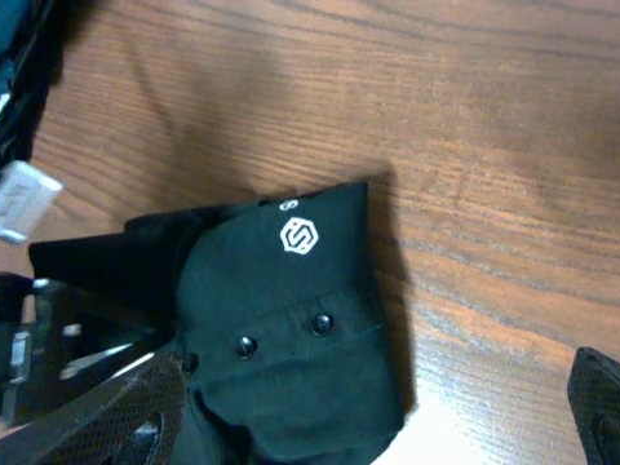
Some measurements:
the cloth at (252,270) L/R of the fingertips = Left
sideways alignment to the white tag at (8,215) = Left: 20 cm
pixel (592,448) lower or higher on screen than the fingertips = Lower
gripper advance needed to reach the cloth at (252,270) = 15 cm
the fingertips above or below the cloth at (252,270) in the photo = Below
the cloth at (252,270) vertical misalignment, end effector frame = Down: 6 cm
